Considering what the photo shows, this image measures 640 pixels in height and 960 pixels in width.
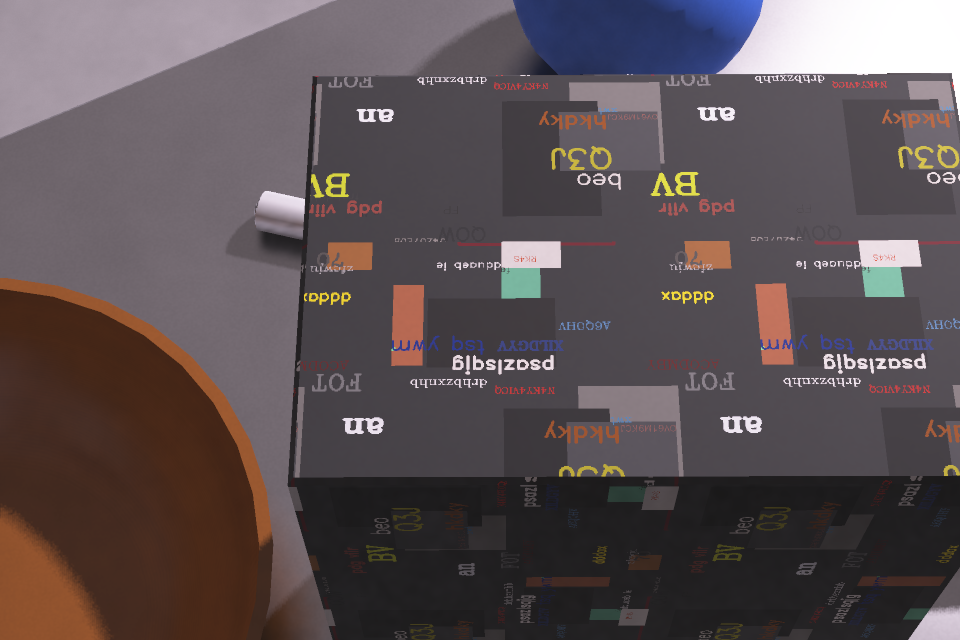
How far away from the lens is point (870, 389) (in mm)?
221

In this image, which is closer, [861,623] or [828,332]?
[828,332]

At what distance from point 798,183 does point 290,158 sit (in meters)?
0.231

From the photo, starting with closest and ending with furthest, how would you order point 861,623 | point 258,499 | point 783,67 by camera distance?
point 861,623
point 258,499
point 783,67

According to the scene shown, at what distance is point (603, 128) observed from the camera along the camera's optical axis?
24.1cm

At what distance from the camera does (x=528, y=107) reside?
9.58 inches

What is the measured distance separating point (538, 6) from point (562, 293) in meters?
0.201

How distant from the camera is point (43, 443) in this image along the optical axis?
39.7cm

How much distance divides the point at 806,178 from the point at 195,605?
0.194 metres

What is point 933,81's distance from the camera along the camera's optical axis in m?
0.245

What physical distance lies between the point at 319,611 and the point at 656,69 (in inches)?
6.15

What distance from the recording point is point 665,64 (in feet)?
1.351

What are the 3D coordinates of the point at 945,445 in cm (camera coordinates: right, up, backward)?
(6.1, -1.6, -21.7)

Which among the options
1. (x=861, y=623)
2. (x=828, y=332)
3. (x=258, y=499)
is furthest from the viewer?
(x=258, y=499)

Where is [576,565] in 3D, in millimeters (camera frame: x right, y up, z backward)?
(14, -36, -243)

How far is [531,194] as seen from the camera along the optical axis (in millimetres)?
236

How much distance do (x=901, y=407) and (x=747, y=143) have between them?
1.80 inches

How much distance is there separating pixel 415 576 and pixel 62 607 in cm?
16.3

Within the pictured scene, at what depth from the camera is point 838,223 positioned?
0.233 m

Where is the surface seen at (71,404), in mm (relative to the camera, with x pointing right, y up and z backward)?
(-97, -20, -394)

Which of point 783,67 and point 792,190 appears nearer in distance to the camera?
point 792,190

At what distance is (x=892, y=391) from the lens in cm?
22.1

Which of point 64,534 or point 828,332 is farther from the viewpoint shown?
point 64,534
